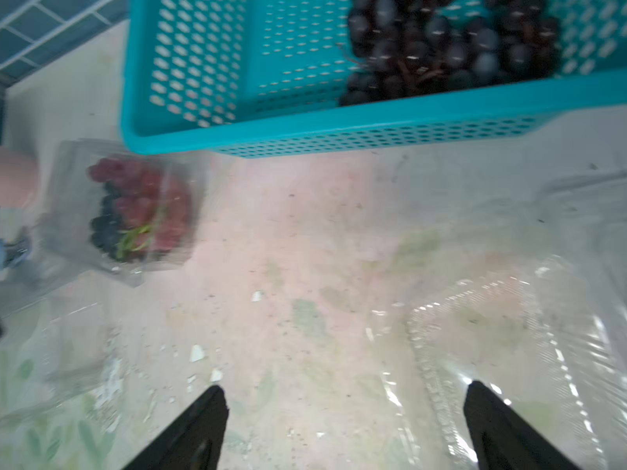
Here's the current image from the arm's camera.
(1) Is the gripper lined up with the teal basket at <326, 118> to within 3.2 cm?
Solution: No.
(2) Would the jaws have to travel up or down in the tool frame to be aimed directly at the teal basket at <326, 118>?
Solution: Up.
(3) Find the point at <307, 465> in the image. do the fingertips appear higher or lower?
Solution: Higher.
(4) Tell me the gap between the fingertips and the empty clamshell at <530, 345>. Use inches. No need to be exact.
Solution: 7 in.
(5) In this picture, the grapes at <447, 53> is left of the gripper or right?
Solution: Right.
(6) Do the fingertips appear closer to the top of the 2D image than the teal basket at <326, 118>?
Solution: No.
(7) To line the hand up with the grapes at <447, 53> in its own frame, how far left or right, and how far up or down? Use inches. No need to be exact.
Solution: 3 in to the right and 5 in up.
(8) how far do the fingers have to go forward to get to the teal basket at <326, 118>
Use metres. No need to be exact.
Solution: 0.11 m.
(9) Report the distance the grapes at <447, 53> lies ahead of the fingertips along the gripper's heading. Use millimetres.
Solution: 168 mm.
